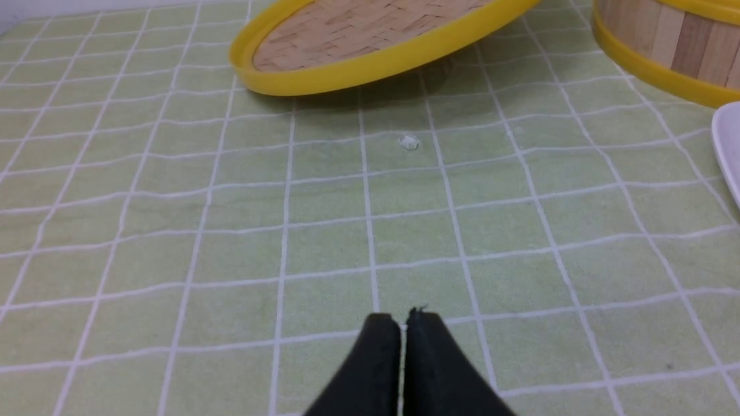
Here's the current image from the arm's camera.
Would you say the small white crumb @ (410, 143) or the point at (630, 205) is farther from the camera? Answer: The small white crumb @ (410, 143).
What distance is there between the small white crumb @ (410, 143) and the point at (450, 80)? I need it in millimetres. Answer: Approximately 83 millimetres.
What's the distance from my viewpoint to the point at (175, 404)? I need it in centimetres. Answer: Approximately 26.8 centimetres.
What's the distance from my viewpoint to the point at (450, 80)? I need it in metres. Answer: Approximately 0.450 metres.
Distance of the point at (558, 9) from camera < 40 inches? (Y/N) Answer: Y.
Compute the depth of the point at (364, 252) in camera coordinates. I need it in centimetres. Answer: Approximately 32.7 centimetres.
